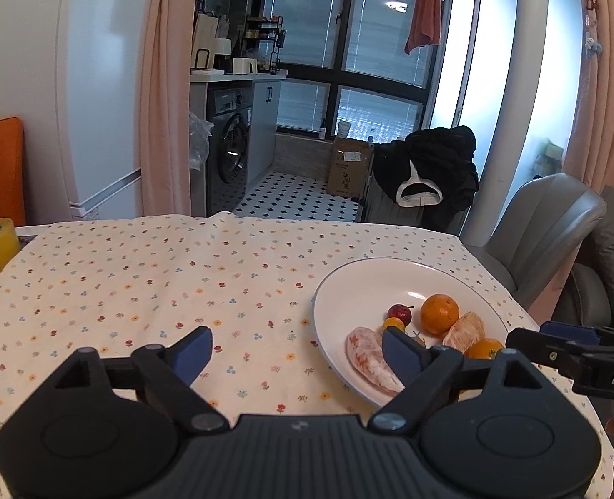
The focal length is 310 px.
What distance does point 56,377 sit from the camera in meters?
0.062

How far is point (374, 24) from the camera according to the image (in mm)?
2089

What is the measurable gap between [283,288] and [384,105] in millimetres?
2615

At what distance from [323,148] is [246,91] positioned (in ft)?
3.324

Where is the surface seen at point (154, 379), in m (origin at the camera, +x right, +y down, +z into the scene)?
(-0.042, 0.036, 0.072)

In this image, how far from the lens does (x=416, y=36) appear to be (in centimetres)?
159.1

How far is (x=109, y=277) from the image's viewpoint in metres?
0.306

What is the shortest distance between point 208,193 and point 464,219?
1307 mm

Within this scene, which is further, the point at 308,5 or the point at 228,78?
the point at 308,5

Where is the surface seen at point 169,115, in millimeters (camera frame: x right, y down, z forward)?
(-505, -503, 995)

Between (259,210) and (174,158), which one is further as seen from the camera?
(259,210)

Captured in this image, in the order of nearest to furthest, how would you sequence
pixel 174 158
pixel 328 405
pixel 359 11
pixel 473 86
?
pixel 328 405
pixel 174 158
pixel 473 86
pixel 359 11

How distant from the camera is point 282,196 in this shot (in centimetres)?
235.7

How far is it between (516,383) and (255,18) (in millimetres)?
2955

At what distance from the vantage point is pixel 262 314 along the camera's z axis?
11.52 inches

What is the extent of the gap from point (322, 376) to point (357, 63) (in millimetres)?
2709

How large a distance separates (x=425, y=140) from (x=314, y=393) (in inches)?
44.66

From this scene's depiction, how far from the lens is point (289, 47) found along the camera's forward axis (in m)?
2.347

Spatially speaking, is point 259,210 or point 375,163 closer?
point 375,163

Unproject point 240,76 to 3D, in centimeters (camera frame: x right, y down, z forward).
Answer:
(-36.7, -97.2, 151.8)

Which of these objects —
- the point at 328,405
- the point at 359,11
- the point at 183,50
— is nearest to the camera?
the point at 328,405

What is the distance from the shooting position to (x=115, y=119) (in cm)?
79.4

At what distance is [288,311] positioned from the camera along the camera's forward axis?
0.309 meters
